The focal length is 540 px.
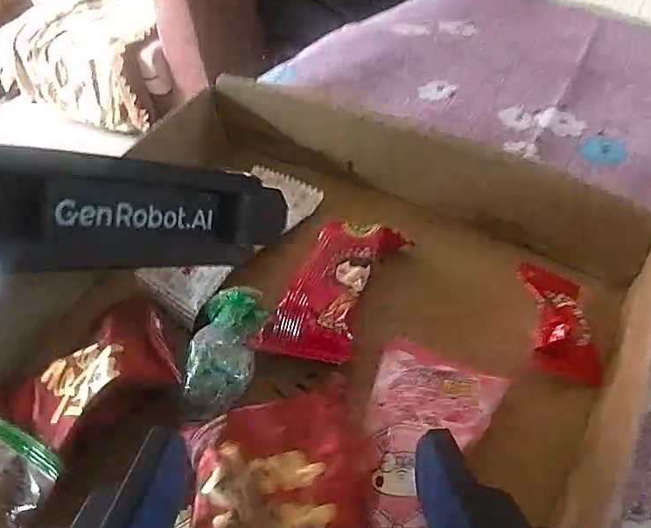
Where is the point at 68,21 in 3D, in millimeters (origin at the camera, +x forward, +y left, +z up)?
(1752, 967, 953)

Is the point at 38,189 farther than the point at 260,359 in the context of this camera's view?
No

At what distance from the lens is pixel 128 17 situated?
1.577 metres

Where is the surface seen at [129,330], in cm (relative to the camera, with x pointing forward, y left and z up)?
(17.1, 6.6, -2.2)

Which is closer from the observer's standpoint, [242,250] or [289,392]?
[242,250]

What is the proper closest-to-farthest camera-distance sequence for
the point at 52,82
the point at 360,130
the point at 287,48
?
the point at 360,130 < the point at 287,48 < the point at 52,82

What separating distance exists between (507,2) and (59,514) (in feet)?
1.394

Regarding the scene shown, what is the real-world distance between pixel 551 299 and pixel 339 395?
7.7cm

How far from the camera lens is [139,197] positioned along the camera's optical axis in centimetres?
8.7

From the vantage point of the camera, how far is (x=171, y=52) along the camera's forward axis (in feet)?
4.268

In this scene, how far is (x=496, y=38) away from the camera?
32.0 centimetres

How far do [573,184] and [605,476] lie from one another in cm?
10.0

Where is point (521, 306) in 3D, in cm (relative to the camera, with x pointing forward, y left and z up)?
(17.9, -6.9, -1.4)

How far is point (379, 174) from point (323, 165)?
0.028m

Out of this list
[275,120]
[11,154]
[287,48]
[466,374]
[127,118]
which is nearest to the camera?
[11,154]

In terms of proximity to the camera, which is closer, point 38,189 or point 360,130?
point 38,189

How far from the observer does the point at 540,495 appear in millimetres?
137

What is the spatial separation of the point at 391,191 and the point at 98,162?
156 mm

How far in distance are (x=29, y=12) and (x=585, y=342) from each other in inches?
104.63

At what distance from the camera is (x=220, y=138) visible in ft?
0.825

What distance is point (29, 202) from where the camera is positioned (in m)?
0.071

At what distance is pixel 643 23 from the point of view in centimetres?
33.9

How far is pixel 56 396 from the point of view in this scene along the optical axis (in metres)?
0.156
